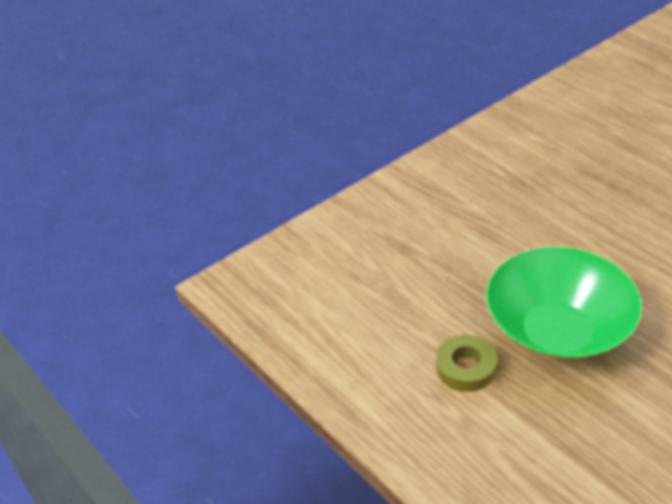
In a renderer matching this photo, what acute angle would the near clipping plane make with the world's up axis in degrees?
Roughly 42 deg
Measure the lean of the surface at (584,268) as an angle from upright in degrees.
Roughly 40 deg
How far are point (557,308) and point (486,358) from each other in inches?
Roughly 5.0in
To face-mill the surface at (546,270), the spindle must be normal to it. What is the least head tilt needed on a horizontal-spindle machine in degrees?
Roughly 43 deg
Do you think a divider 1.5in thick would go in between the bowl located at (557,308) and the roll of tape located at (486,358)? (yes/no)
No
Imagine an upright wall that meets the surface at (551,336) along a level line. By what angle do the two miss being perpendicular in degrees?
Roughly 0 deg
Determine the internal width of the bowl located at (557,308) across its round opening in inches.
Roughly 6.5in
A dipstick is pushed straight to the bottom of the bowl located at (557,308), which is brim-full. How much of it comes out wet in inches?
Roughly 1.9in
